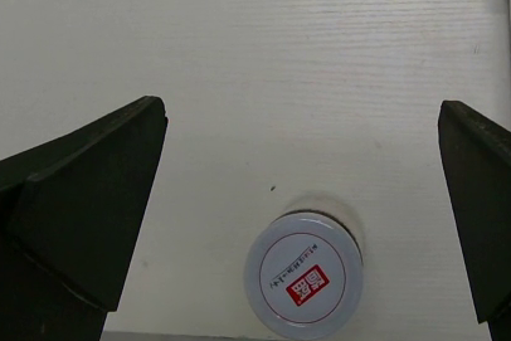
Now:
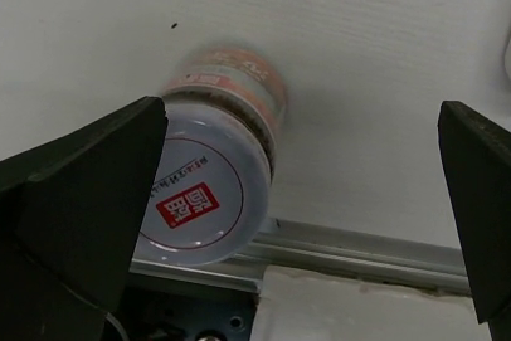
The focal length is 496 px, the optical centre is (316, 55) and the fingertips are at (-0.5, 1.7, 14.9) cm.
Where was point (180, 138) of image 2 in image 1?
[295, 233]
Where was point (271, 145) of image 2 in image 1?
[358, 243]
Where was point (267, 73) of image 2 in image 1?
[345, 208]
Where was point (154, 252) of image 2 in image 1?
[287, 329]
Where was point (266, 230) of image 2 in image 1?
out of view
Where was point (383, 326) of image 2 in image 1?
out of view
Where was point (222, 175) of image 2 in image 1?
[328, 257]
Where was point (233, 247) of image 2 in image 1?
[342, 319]
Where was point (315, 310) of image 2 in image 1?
out of view
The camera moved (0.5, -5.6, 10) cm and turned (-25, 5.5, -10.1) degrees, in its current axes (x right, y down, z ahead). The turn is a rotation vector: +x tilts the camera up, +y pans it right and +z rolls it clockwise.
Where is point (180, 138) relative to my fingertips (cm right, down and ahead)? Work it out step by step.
Same point in image 1: (295, 233)
Lens distortion: small
Without the rotation = (295, 233) rotated by (25, -5.5, 10.1) degrees = (238, 1)
Disparity in y = 1 - 138 = -137 px
Pixels from centre = 1 - 55 = -54 px
Depth = (focal length · move down - pixels from centre · move ahead) / disparity = (496 · (-5.6) - (-54) · 10) / (-137) = (-2777.6 - (-540)) / (-137) = -2237.6 / (-137) = 16.3 cm
Right of the camera = (x - centre x) · depth / focal length = (180 - 316) · 16.3 / 496 = -4.5 cm
Down from the camera = (y - centre y) · depth / focal length = (138 - 55) · 16.3 / 496 = 2.7 cm
Offset = (right, down, depth) - fingertips = (-4.5, 2.7, 16.3) - (-0.5, 1.7, 14.9) = (-4.0, 1.0, 1.4) cm
If I closed now, would that point be between the fingertips? maybe
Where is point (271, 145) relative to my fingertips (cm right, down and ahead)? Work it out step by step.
Same point in image 1: (358, 243)
Lens distortion: small
Without the rotation = (358, 243) rotated by (25, -5.5, 10.1) degrees = (296, 19)
Disparity in y = 19 - 145 = -126 px
Pixels from centre = 19 - 55 = -36 px
Depth = (focal length · move down - pixels from centre · move ahead) / disparity = (496 · (-5.6) - (-36) · 10) / (-126) = (-2777.6 - (-360)) / (-126) = -2417.6 / (-126) = 19.2 cm
Right of the camera = (x - centre x) · depth / focal length = (271 - 316) · 19.2 / 496 = -1.7 cm
Down from the camera = (y - centre y) · depth / focal length = (145 - 55) · 19.2 / 496 = 3.5 cm
Offset = (right, down, depth) - fingertips = (-1.7, 3.5, 19.2) - (-0.5, 1.7, 14.9) = (-1.2, 1.8, 4.3) cm
If I closed now, would that point be between the fingertips? no
